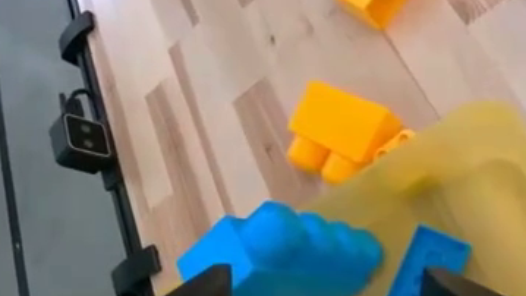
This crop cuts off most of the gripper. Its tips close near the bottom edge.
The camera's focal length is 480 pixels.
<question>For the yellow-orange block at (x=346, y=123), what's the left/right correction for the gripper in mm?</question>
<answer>29 mm right</answer>
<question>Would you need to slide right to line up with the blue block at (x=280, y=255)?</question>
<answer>No</answer>
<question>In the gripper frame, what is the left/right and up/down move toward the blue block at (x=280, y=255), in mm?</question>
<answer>12 mm left, 41 mm down</answer>
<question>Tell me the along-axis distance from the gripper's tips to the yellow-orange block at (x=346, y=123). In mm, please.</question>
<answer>211 mm</answer>
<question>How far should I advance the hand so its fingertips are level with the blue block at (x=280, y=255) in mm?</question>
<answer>97 mm</answer>
